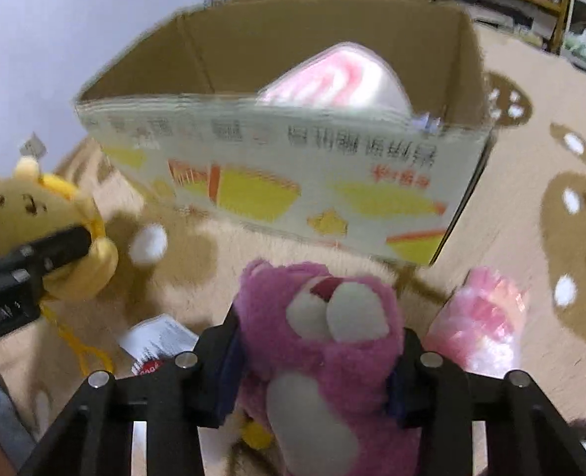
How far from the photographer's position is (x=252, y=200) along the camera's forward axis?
17.6cm

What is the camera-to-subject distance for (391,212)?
0.138m

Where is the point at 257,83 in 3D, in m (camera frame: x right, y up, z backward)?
(-0.036, 0.148, -0.268)

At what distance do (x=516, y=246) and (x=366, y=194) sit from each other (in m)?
0.123

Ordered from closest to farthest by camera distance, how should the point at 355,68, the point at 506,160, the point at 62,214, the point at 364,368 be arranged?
the point at 364,368 < the point at 355,68 < the point at 62,214 < the point at 506,160

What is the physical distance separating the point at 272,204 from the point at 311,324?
94mm

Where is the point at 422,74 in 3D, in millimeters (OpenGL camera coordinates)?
(99, 126, -197)

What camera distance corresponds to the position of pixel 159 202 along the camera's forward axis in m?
0.240

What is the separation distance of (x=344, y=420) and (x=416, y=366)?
0.026 meters

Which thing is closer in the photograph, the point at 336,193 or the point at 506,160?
the point at 336,193

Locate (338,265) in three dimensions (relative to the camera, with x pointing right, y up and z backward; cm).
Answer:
(2.8, -1.7, -18.7)

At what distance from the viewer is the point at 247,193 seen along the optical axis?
0.171m

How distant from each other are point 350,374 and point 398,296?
0.342ft

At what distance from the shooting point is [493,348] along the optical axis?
120 mm

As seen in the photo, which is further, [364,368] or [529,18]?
[529,18]

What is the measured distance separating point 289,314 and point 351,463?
5.2 cm

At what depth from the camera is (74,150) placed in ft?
1.142

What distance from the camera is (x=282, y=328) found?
0.091 meters

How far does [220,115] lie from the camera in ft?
0.384

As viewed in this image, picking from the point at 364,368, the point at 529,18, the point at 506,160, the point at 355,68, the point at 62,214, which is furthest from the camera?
the point at 529,18

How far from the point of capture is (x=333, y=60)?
0.124 metres

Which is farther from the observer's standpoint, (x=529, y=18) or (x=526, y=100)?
(x=529, y=18)
